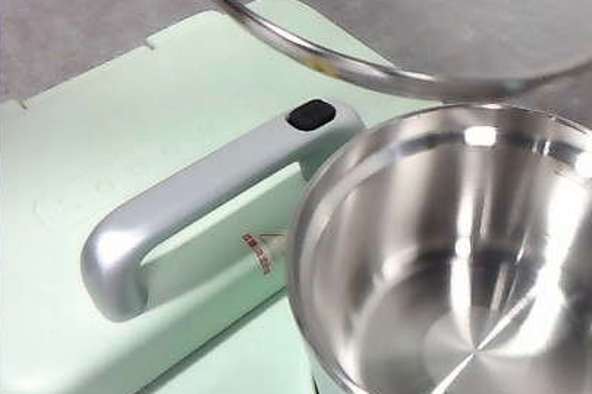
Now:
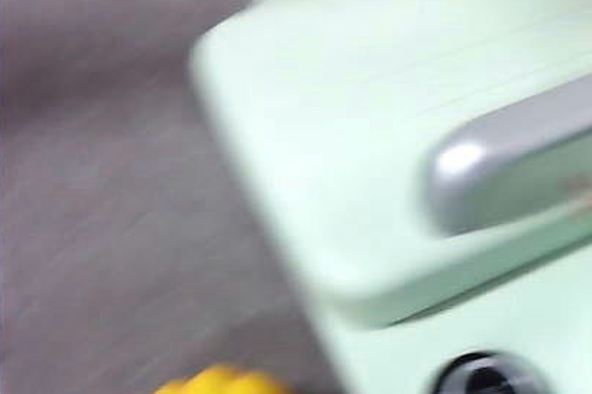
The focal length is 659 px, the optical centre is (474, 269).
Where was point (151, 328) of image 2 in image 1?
out of view
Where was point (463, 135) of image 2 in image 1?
[108, 223]
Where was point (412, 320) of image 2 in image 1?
out of view
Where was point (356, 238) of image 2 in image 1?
[35, 344]
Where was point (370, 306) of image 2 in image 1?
out of view
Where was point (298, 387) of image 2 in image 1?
out of view
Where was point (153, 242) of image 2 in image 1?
out of view
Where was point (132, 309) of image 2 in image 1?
out of view
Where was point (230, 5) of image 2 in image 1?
out of view
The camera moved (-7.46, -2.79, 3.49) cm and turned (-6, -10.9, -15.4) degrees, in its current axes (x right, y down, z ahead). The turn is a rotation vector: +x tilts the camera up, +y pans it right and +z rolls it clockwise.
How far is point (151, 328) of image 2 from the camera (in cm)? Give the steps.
In image 1: out of view, so can't triangulate
Depth ≈ 32.7 cm
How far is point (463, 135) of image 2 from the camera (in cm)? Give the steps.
In image 1: (108, 223)
Lens distortion: small
Without the rotation = (108, 223) rotated by (6, 10.9, 15.4) degrees = (283, 86)
Parallax in x = 283 - 463 = -180 px
Pixels from centre = 283 - 474 = -191 px
Depth = (focal length × move right - pixels from centre × move ahead) / parallax = (659 × (-7.46) - (-191) × 3.49) / (-180) = (-4916.14 - (-666.59)) / (-180) = -4249.55 / (-180) = 23.6 cm
